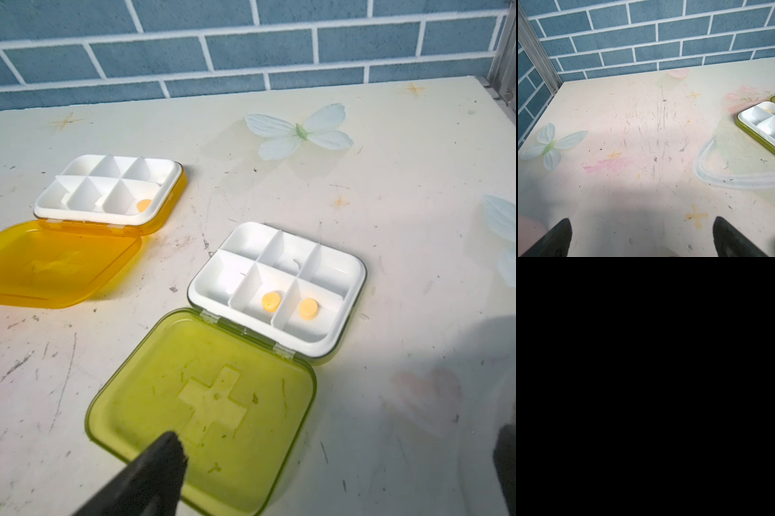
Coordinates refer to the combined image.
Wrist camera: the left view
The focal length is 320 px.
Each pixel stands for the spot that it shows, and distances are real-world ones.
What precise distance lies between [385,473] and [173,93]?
0.441m

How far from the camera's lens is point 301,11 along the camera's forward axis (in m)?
0.341

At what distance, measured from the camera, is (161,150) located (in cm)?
33.6

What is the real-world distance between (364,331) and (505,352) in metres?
0.079

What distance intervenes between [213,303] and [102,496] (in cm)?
11.9

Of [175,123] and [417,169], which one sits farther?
[175,123]

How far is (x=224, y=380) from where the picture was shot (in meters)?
0.177

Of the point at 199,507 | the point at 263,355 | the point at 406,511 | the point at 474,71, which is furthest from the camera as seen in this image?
the point at 474,71

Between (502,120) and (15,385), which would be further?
(502,120)

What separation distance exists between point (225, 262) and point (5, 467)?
13.7cm

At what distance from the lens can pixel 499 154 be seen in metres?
0.252

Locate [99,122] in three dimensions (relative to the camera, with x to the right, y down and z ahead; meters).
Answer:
(-0.163, -0.136, 0.389)

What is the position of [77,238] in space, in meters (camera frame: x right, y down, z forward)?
(-0.124, -0.013, 0.264)

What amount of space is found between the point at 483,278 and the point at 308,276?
115mm

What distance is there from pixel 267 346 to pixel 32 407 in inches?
4.93

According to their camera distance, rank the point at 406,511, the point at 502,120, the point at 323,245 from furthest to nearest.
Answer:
1. the point at 502,120
2. the point at 323,245
3. the point at 406,511

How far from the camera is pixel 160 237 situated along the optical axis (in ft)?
0.847

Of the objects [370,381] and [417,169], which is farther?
[417,169]

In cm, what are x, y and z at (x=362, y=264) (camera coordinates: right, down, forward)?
(6.7, 0.4, 19.1)

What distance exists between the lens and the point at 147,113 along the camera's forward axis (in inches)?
15.18

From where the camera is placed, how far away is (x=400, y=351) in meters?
0.165

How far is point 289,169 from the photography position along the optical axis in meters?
0.284

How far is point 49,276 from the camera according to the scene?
0.247m
